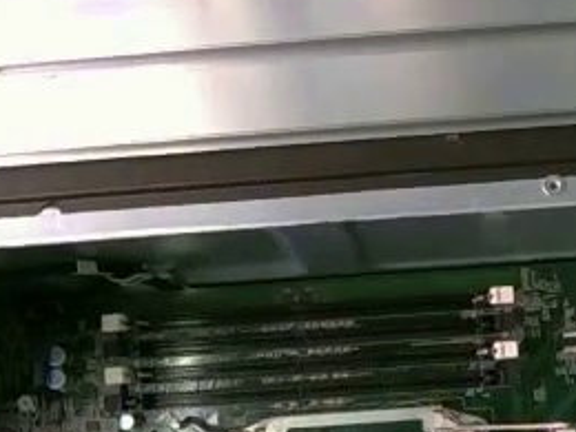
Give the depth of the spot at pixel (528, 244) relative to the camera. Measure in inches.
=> 12.0
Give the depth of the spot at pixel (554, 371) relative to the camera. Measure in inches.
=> 12.9
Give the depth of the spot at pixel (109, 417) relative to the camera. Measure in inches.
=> 13.7
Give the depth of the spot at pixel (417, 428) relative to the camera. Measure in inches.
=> 13.0
